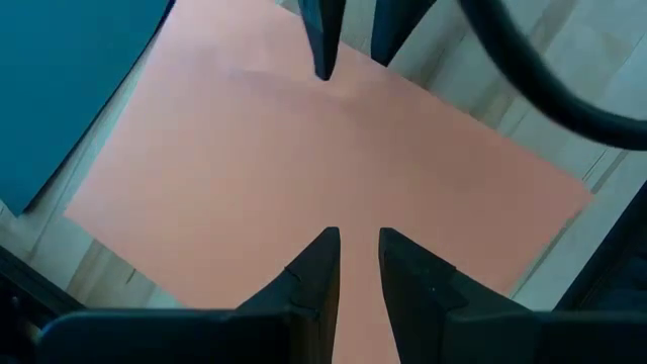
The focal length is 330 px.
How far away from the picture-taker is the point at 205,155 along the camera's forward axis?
9.89 inches

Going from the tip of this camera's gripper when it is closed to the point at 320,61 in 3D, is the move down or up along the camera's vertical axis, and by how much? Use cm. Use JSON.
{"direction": "up", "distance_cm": 8.9}

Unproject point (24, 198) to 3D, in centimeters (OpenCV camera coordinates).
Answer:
(-25.3, 1.2, 27.2)

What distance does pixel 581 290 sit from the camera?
0.220 metres

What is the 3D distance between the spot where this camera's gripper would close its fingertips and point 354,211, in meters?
0.129

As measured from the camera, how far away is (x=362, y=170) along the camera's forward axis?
0.774 ft

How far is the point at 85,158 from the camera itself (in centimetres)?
26.4

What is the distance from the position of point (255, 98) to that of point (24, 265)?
9.56 inches

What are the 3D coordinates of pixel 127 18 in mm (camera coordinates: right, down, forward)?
(-156, -131, 255)

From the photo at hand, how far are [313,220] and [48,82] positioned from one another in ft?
0.809

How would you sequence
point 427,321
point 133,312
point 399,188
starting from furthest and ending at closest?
point 399,188, point 427,321, point 133,312

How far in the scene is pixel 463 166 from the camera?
22.7cm

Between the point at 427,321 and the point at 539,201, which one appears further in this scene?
the point at 539,201

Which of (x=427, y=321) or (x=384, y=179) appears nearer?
(x=427, y=321)

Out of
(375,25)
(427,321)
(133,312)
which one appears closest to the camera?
(133,312)

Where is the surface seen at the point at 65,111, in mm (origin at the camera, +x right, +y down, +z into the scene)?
(-213, -60, 265)

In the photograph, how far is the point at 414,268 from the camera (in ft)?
0.243

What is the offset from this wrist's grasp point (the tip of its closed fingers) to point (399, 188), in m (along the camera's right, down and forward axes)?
(0.043, -0.016, 0.123)

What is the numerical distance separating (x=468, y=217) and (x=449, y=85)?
9.3cm

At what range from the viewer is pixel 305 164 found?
0.241m

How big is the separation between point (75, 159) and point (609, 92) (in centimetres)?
39.8

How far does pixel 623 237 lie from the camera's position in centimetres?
21.5

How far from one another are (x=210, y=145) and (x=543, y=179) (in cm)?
23.9

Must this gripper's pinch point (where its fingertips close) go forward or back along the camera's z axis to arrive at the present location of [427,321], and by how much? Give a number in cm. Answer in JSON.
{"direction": "back", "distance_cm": 4.5}

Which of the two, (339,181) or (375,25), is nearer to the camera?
(375,25)

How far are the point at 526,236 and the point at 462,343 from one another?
8.14 inches

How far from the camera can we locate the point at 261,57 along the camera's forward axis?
243 millimetres
